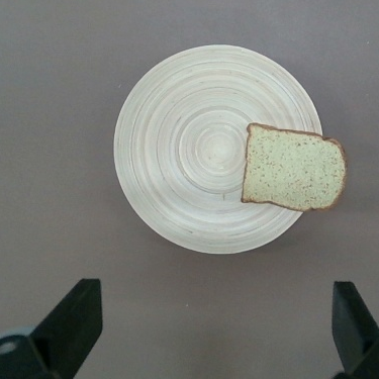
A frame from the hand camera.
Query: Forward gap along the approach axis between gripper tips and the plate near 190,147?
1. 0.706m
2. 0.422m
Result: 2. 0.422m
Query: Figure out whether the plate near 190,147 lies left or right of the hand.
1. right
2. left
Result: 2. left
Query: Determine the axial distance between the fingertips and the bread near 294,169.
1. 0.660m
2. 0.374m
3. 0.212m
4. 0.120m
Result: 2. 0.374m
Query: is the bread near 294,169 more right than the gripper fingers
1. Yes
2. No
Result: 1. Yes
